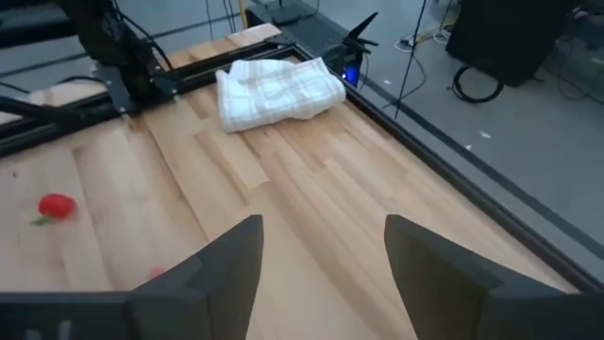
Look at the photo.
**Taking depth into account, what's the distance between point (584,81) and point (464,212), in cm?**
252.0

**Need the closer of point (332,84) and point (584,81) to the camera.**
point (332,84)

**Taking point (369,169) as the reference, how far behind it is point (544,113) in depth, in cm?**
141.3

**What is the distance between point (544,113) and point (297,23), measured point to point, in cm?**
176.1

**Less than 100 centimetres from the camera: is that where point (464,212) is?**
yes

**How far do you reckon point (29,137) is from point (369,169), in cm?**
62.4

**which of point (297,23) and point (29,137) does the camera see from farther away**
point (297,23)

